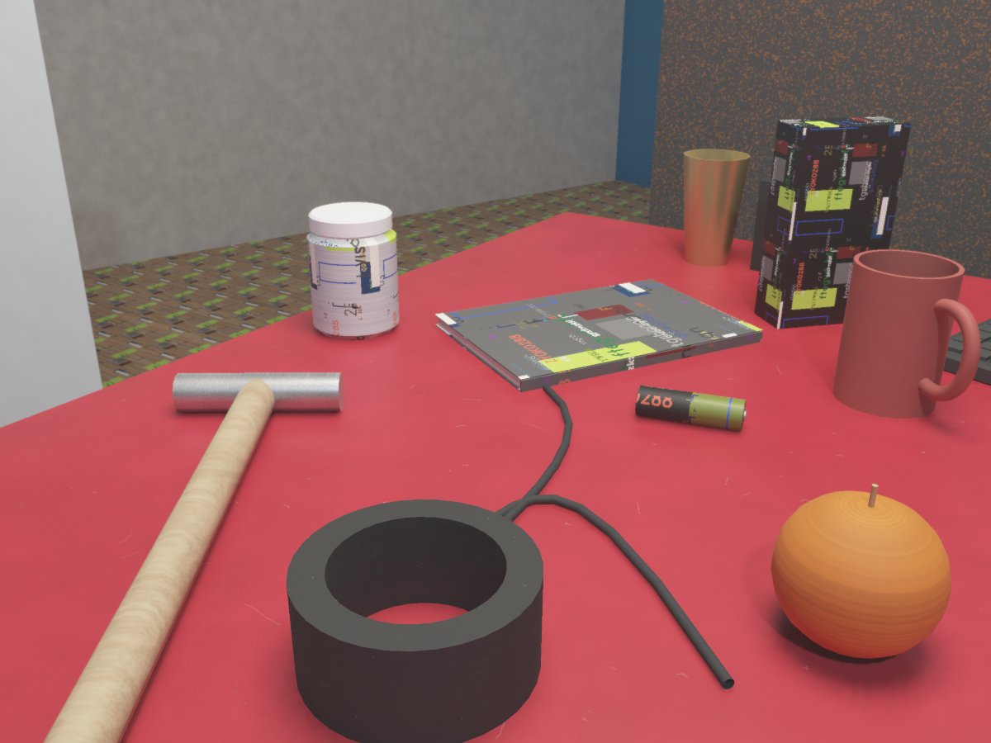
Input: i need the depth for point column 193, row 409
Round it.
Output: 25 inches
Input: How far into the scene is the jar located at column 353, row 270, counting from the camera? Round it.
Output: 29 inches
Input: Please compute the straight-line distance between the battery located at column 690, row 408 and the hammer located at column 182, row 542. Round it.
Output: 13 inches
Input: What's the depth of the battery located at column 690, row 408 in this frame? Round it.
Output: 24 inches
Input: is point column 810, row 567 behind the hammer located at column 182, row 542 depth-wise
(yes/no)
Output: No
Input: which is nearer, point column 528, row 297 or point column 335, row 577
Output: Point column 335, row 577
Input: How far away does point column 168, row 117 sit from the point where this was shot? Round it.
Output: 145 inches
